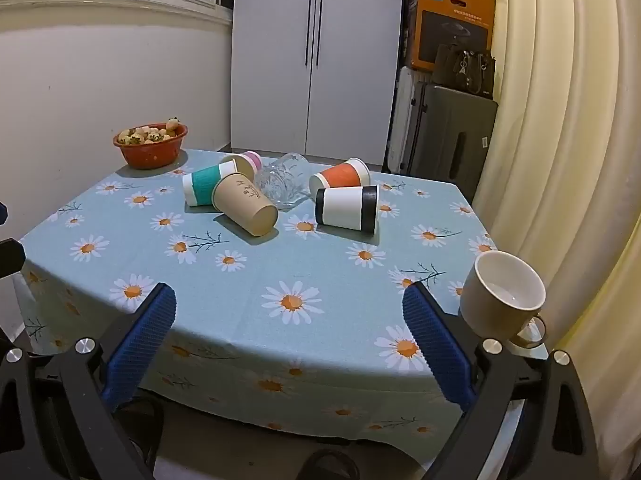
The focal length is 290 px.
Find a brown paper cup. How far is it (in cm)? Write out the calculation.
Position in the image: (237, 197)
Endpoints: (218, 182), (274, 224)
Size in the image = √((274 - 218)² + (224 - 182)²) = 70 px
Real size ≈ 10.4 cm
Distance from the camera = focal length · real size / size in the image = 290 · 10.4 / 70 = 43.1 cm
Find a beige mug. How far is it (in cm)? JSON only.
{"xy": [487, 303], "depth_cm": 22.3}
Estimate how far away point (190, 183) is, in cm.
44.6
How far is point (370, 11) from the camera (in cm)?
133.5
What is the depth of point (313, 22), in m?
1.435
